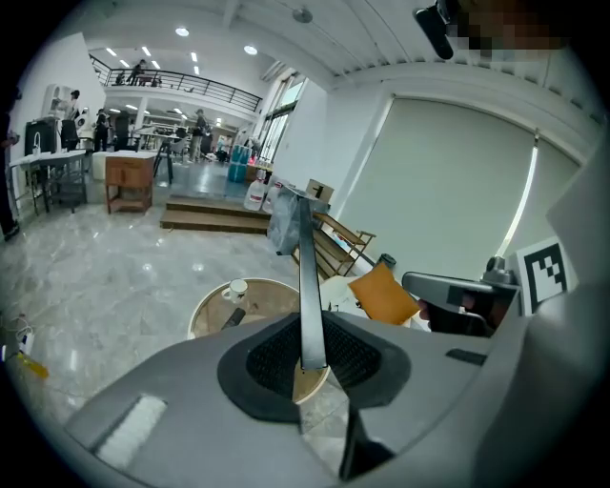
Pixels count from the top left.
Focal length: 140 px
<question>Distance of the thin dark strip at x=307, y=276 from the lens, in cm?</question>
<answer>11.5 centimetres</answer>
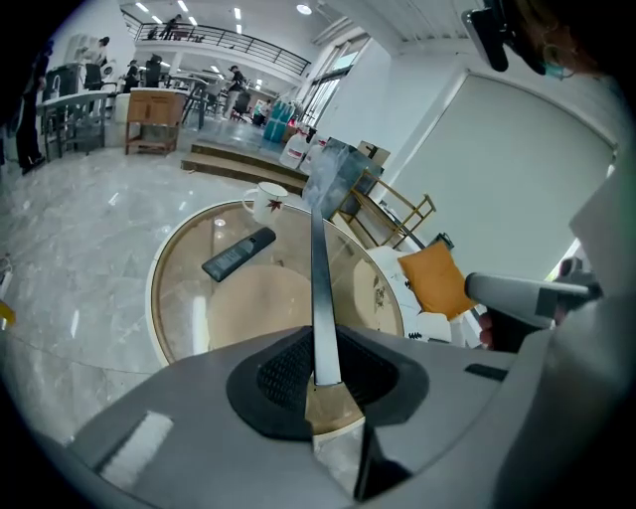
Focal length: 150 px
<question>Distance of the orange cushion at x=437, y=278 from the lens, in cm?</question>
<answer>84.2 centimetres</answer>
